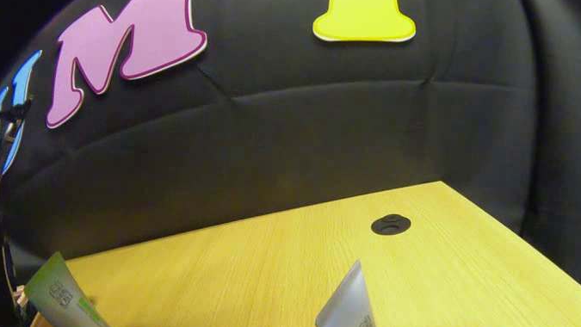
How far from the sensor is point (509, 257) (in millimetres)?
210

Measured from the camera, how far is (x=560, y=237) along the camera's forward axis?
0.370 meters

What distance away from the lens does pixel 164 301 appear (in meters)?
0.300

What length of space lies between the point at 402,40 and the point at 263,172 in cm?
34.3

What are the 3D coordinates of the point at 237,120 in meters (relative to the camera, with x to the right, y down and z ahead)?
(-0.086, -0.080, 0.440)

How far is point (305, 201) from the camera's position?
499mm

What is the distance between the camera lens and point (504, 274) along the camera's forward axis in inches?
7.43

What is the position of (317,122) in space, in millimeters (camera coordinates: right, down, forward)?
(40, -75, 444)

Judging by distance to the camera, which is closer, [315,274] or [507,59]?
[315,274]

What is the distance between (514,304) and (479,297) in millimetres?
35

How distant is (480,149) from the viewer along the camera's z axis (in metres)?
0.455

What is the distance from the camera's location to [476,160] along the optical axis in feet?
1.517

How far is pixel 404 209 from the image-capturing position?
1.300 ft

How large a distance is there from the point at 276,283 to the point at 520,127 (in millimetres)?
574

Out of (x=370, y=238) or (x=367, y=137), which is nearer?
(x=370, y=238)

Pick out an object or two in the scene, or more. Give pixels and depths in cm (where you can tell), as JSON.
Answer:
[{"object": "round black grommet", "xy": [392, 223], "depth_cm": 36.2}, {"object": "tube", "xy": [66, 307]}]

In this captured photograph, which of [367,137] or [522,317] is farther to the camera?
[367,137]

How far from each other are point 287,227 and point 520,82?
56.5 centimetres
